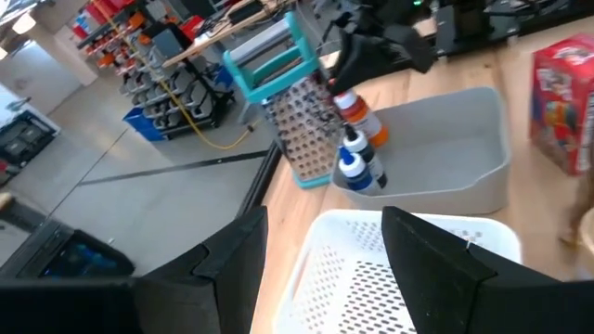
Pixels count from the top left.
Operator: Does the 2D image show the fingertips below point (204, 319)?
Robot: No.
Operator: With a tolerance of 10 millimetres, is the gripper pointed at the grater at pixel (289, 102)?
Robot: No
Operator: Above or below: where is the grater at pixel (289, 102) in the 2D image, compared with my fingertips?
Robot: The grater at pixel (289, 102) appears above the fingertips in the 2D image.
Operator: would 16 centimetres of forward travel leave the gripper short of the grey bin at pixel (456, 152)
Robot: Yes
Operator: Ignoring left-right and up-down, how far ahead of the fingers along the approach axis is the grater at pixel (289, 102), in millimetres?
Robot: In the pointing direction, the distance still to close between the jaws and the grater at pixel (289, 102) is 333 millimetres.
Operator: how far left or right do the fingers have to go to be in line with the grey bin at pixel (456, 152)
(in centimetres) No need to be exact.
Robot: To line the gripper up with the grey bin at pixel (456, 152), it needs to move 21 centimetres right.
